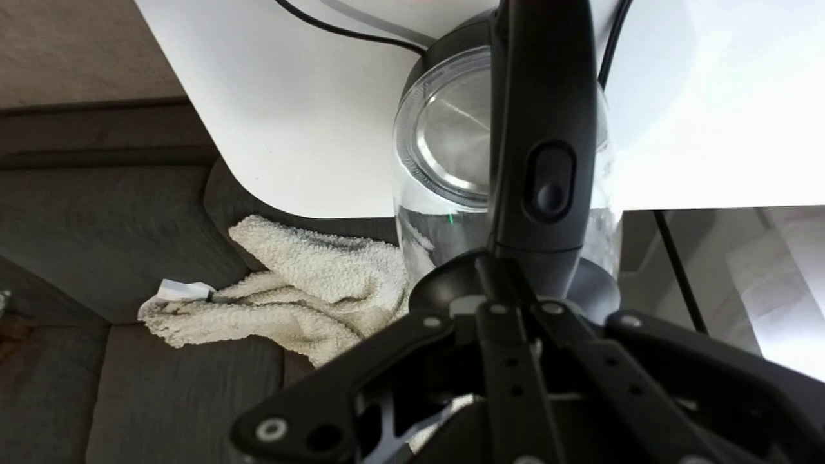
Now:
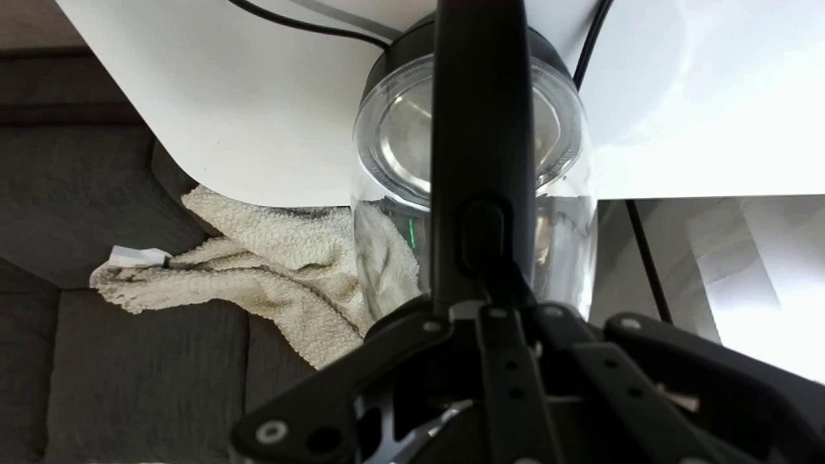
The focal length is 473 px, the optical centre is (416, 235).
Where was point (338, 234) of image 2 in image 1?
[373, 266]
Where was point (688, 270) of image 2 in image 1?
[734, 310]
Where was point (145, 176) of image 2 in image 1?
[197, 211]
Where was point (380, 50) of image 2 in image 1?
[417, 56]
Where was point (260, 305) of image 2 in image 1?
[296, 341]
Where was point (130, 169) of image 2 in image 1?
[184, 203]
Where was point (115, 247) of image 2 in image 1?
[164, 281]
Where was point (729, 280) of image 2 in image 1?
[777, 314]
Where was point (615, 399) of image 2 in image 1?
on the gripper
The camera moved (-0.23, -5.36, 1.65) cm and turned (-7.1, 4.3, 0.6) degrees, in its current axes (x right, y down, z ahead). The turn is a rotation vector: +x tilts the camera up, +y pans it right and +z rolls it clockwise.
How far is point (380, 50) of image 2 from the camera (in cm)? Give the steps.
Same point in image 1: (417, 56)
Lens distortion: small
Without the rotation = (417, 56) rotated by (7.1, -4.3, -0.6) degrees = (378, -15)
Disparity in y = -15 - 50 = -65 px
Pixels from centre = -15 - 235 = -250 px
Depth = (focal length · move down - pixels from centre · move ahead) / disparity = (473 · (-5.36) - (-250) · 1.65) / (-65) = (-2535.28 - (-412.5)) / (-65) = -2122.78 / (-65) = 32.7 cm
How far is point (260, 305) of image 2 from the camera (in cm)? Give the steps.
Same point in image 1: (296, 341)
Lens distortion: small
Without the rotation = (296, 341) rotated by (7.1, -4.3, -0.6) degrees = (261, 284)
Disparity in y = 284 - 305 = -21 px
Pixels from centre = 284 - 235 = 49 px
Depth = (focal length · move down - pixels from centre · move ahead) / disparity = (473 · (-5.36) - 49 · 1.65) / (-21) = (-2535.28 - 80.85) / (-21) = -2616.13 / (-21) = 124.6 cm
